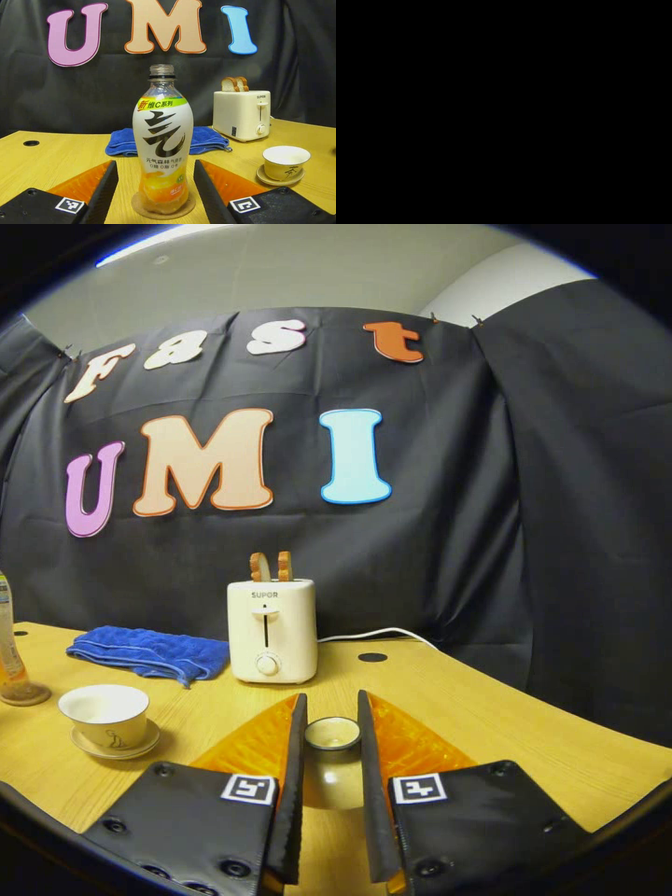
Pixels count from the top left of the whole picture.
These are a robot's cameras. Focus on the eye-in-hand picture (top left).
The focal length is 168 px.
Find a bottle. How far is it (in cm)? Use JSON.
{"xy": [162, 144], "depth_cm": 13.9}
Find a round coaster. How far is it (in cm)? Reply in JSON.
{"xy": [164, 216], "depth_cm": 15.4}
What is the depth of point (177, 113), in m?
0.14
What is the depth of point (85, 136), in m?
0.55
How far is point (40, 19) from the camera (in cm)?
62.4
